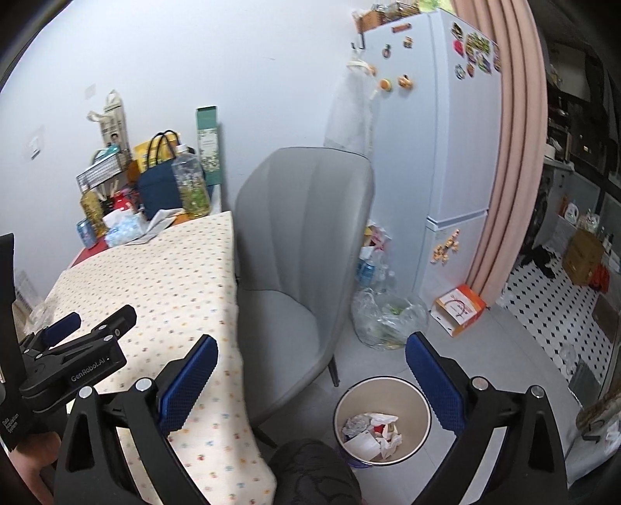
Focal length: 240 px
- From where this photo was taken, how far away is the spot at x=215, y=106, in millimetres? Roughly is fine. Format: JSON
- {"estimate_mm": 762}
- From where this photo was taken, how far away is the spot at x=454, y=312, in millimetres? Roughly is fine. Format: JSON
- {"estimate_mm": 1054}
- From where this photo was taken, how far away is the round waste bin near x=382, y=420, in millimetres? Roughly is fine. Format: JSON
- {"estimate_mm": 618}
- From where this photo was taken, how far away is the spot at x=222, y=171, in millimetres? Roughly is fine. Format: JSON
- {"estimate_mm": 1001}
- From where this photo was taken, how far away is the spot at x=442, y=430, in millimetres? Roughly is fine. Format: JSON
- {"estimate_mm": 694}
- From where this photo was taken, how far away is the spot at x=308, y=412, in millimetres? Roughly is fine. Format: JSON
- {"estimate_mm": 853}
